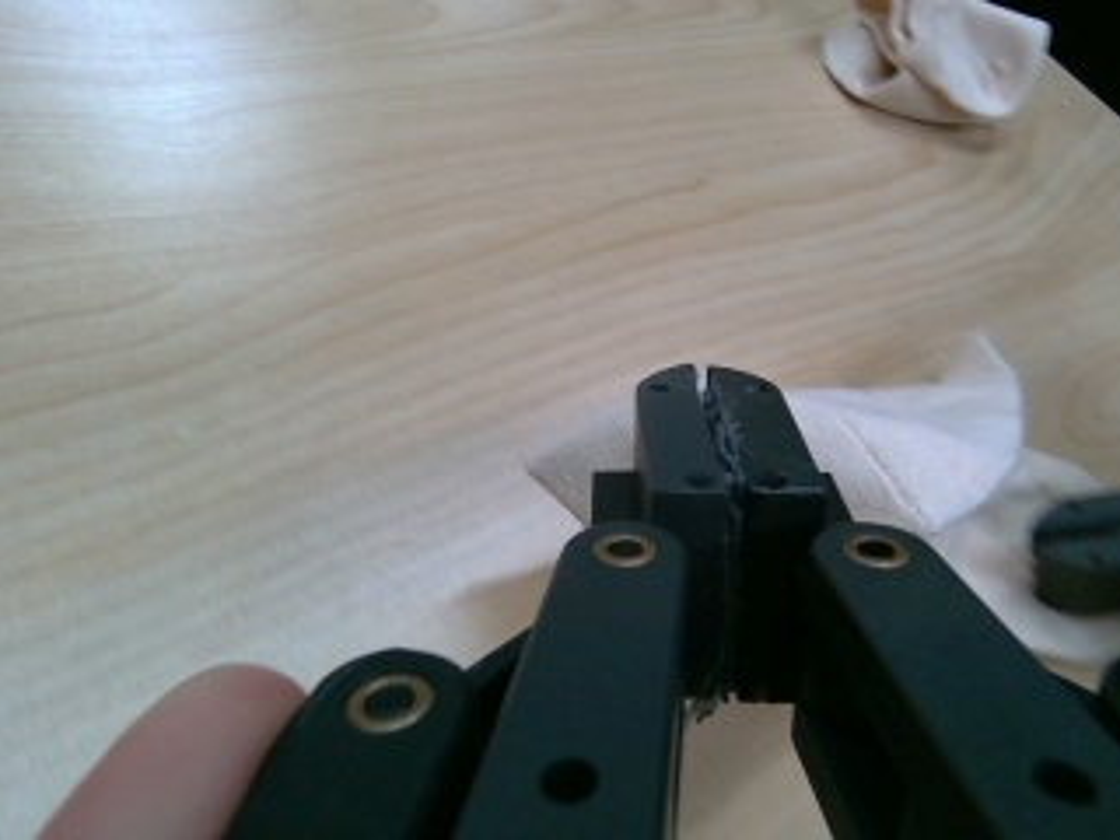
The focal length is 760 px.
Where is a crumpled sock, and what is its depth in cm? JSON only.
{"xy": [936, 54], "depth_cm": 30.7}
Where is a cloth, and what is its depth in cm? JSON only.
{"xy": [918, 449], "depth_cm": 17.6}
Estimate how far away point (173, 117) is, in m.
0.18
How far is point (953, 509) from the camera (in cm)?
17.4
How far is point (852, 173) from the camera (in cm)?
28.4
